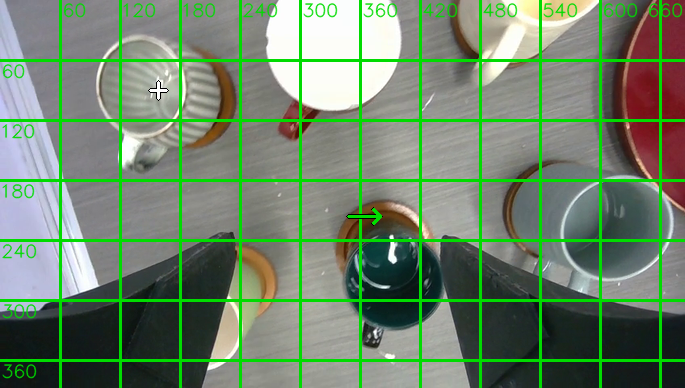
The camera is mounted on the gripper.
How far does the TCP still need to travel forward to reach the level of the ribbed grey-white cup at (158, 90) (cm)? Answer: about 24.8 cm
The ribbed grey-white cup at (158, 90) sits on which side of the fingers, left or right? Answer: left
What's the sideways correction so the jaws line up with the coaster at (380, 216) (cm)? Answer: 4.4 cm to the right
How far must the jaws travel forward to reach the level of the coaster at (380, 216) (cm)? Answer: about 14.6 cm
